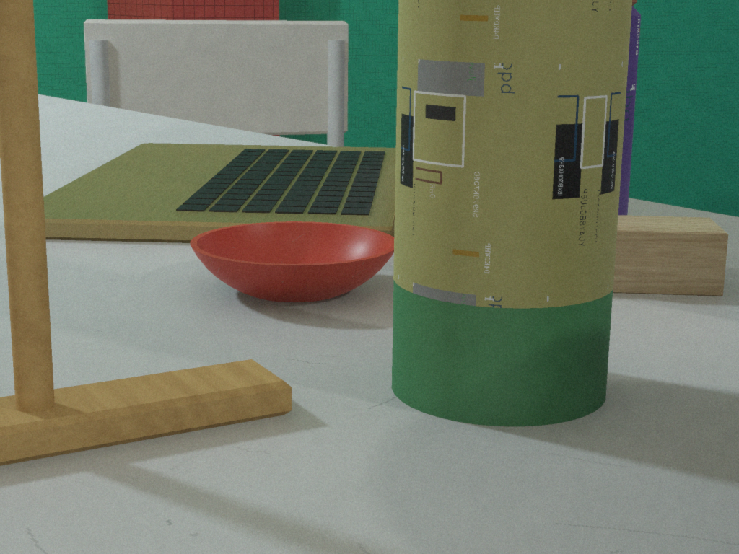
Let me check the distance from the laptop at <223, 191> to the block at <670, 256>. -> around 30.4 cm
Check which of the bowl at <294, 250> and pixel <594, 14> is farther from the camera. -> the bowl at <294, 250>
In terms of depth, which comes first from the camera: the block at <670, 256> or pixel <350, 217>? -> the block at <670, 256>
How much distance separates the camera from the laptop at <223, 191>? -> around 73.7 cm
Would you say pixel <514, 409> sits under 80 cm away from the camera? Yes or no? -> yes
